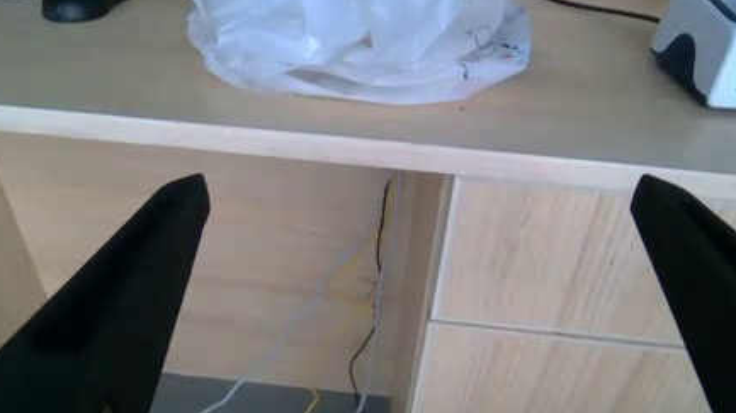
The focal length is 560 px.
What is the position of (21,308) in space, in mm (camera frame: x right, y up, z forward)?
(-681, -202, 1114)

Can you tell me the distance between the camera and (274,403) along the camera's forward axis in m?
1.234

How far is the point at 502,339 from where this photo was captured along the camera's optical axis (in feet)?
1.416

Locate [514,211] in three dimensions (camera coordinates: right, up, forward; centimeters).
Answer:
(9.4, -0.4, 35.9)

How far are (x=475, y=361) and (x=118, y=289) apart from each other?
396 mm

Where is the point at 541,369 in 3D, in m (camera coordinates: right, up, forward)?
(0.140, -0.133, 0.447)

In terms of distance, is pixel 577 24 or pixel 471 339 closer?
pixel 471 339

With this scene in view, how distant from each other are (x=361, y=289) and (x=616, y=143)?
0.769 m

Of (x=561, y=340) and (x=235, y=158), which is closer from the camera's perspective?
(x=561, y=340)

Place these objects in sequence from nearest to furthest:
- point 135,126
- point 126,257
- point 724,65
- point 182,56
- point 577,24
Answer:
point 126,257 < point 135,126 < point 724,65 < point 182,56 < point 577,24

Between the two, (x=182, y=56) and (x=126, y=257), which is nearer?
(x=126, y=257)

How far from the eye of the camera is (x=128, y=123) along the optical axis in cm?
34.5

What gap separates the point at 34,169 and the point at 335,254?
549mm

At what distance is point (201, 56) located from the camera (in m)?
0.430

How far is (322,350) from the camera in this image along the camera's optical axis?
1.192 m

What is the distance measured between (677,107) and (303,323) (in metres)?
0.892

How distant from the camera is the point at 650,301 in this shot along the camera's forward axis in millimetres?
395

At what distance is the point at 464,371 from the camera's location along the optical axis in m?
0.457

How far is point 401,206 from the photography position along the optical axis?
3.119ft

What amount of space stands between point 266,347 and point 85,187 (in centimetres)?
48.6

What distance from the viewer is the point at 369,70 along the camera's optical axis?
1.076 feet

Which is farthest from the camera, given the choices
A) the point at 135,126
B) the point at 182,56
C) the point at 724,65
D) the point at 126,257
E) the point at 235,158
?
the point at 235,158

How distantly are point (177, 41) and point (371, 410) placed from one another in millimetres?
971
